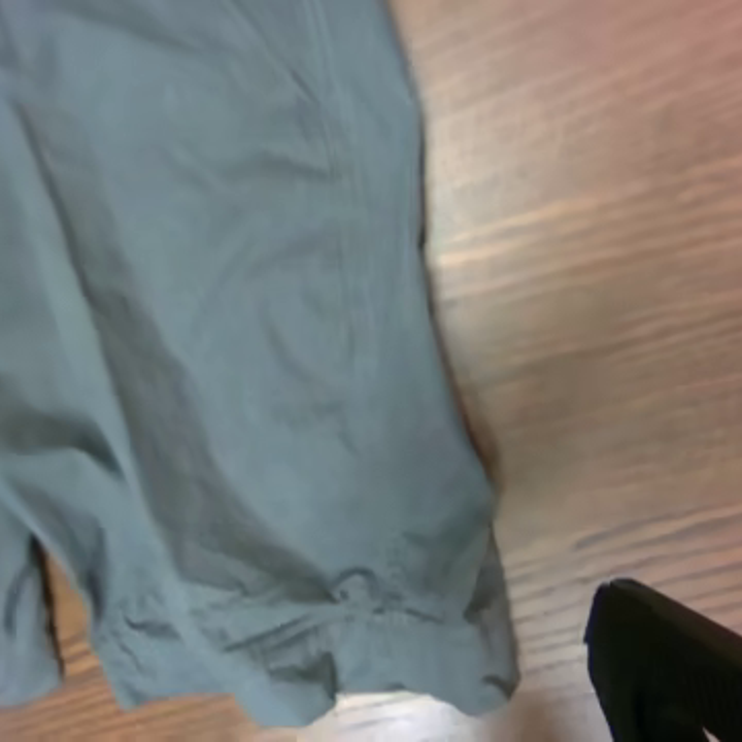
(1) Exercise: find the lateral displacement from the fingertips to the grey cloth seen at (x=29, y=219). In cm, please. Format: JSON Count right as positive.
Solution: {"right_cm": -14.9}
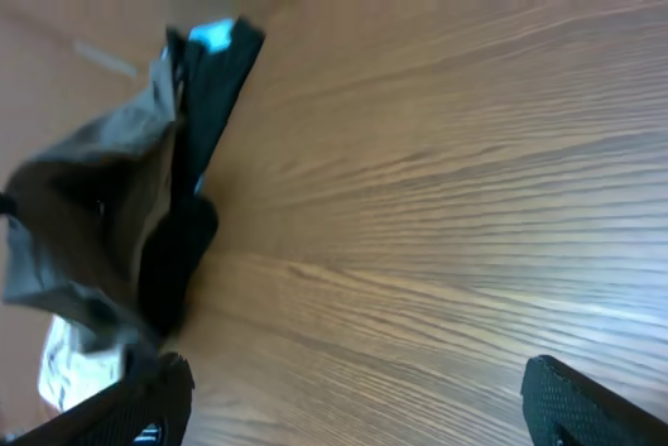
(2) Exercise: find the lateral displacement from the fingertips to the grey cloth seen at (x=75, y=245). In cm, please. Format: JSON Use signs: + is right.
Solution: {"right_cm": -29.3}
